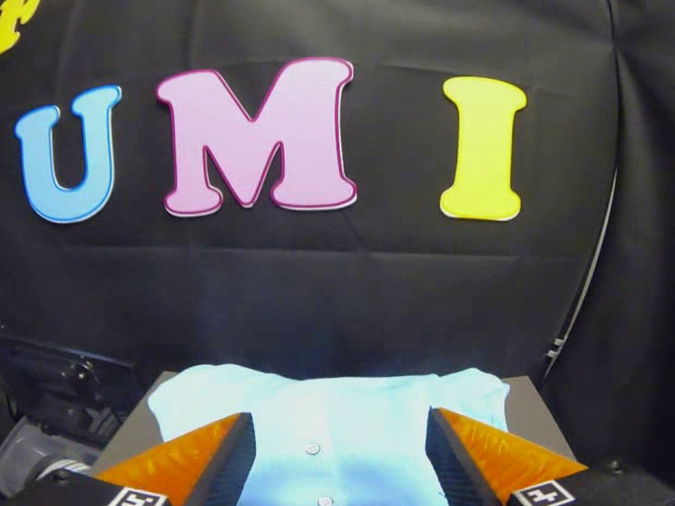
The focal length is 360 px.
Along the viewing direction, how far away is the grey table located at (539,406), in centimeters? 26.4cm.
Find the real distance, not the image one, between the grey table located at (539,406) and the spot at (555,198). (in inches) 18.8in.
